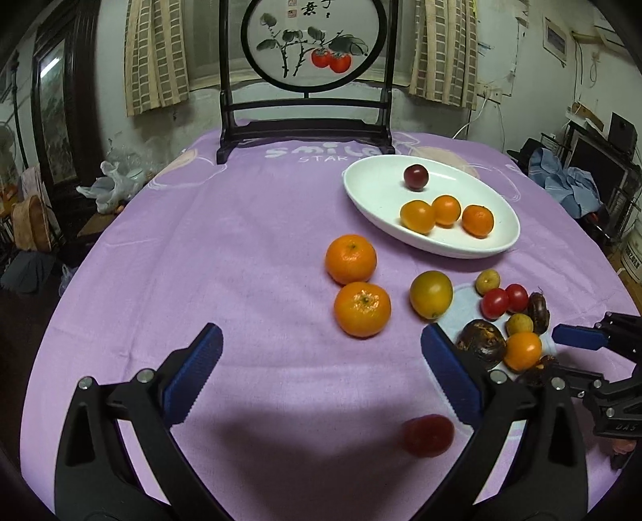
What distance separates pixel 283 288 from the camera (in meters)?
0.213

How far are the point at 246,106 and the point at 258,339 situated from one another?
18.47 inches

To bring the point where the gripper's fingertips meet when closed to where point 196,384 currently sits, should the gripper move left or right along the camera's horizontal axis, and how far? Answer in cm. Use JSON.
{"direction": "left", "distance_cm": 4.8}

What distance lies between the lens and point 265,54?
1.255ft

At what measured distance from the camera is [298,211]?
0.994 feet

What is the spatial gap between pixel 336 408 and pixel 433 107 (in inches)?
50.15

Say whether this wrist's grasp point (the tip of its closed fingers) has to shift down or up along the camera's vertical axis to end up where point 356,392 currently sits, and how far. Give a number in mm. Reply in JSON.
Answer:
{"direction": "down", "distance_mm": 59}

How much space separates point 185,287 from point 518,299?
12.52 inches

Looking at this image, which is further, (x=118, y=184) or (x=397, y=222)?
(x=118, y=184)

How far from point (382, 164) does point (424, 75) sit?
759 mm

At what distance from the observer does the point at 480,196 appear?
33.6cm

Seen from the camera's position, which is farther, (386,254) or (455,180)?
(455,180)

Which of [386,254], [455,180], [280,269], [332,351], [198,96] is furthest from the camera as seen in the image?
[198,96]

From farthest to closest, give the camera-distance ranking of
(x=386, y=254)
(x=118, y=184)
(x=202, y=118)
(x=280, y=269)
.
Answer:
(x=202, y=118) → (x=118, y=184) → (x=386, y=254) → (x=280, y=269)

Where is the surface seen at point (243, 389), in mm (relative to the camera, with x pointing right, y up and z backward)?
(-53, -92, -145)

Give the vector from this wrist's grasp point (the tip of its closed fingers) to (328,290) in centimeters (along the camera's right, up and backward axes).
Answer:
(0.7, 0.4, -8.3)

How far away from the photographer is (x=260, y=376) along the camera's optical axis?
0.153 m

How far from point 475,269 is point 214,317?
0.267 metres

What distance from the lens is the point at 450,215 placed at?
0.270 m

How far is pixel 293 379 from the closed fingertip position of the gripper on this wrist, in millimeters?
59

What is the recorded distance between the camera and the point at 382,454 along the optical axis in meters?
0.113

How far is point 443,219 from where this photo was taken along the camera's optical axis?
27.4 cm

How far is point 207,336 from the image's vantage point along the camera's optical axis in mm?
93

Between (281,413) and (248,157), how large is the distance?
43.7cm

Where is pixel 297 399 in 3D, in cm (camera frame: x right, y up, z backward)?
(-1.6, -9.6, -14.3)

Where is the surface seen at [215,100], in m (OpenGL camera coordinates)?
(-0.486, 0.712, -0.904)
